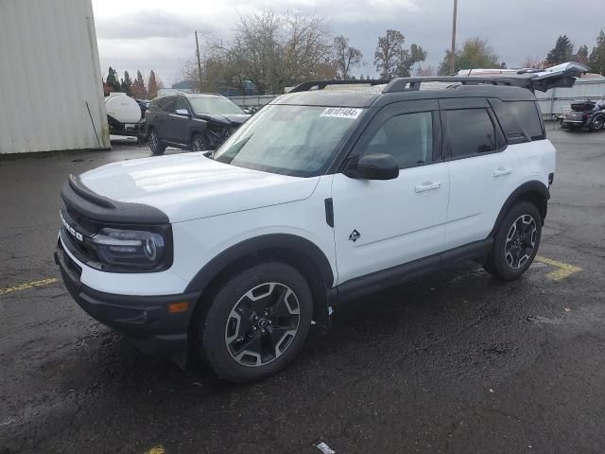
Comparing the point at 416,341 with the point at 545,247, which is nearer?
the point at 416,341

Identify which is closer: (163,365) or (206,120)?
(163,365)

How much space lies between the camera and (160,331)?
2.63m

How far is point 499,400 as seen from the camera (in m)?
2.92

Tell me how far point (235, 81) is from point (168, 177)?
122 feet

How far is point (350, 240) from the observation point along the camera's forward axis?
3266mm

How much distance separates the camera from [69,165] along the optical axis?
1289 centimetres

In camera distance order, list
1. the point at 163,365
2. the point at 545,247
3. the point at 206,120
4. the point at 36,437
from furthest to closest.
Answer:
1. the point at 206,120
2. the point at 545,247
3. the point at 163,365
4. the point at 36,437

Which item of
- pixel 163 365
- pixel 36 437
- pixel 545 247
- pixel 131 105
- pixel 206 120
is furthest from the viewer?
pixel 131 105

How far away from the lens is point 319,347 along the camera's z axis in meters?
3.52

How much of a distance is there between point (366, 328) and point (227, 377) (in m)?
1.30

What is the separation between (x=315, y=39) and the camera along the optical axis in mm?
37938

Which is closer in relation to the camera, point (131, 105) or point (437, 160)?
point (437, 160)

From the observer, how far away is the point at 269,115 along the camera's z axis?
412 centimetres

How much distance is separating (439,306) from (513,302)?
0.69 metres

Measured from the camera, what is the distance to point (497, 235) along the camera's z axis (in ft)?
14.5

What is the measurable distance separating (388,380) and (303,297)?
0.75m

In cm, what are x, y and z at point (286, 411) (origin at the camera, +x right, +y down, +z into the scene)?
(-9, 106, 281)

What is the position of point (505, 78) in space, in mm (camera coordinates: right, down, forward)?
(2031, -1491, 4883)

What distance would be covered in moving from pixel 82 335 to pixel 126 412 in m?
1.10

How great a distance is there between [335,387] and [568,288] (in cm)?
281

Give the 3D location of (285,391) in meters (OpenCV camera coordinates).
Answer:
(-0.10, 1.01, 3.01)

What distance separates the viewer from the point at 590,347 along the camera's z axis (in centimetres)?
353
